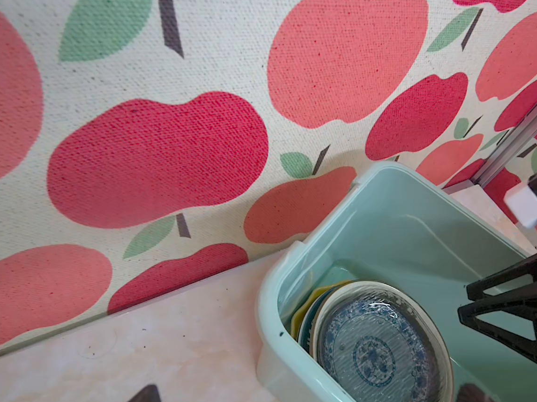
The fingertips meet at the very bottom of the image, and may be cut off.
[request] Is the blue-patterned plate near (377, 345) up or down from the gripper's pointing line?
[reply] It's down.
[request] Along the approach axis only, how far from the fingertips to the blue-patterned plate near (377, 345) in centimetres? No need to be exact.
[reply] Around 22 cm forward.
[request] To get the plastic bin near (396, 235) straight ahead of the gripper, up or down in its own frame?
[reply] Go down.
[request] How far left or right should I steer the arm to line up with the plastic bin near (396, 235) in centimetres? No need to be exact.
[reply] Around 12 cm to the right.
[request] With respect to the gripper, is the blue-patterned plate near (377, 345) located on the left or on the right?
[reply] For the blue-patterned plate near (377, 345), it's right.
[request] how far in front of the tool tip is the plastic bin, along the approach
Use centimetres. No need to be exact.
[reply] It's 30 cm.
